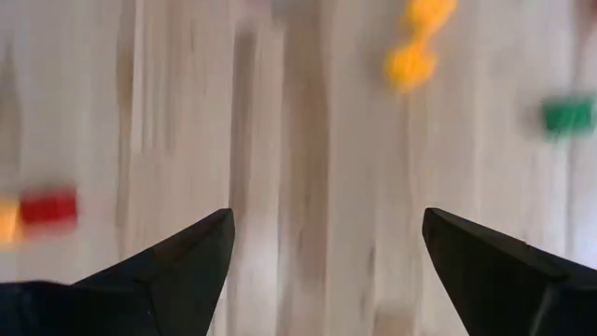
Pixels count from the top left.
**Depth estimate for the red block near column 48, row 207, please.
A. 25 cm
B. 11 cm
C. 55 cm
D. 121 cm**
A

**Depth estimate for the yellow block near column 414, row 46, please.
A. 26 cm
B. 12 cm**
A

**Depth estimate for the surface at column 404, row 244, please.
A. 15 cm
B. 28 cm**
B

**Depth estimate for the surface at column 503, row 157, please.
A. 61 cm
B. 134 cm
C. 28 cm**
C

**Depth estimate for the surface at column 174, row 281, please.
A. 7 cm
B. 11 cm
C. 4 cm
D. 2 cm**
A

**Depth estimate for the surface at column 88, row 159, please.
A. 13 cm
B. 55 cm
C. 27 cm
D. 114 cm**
C

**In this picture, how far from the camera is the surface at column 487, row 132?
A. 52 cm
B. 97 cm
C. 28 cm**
C

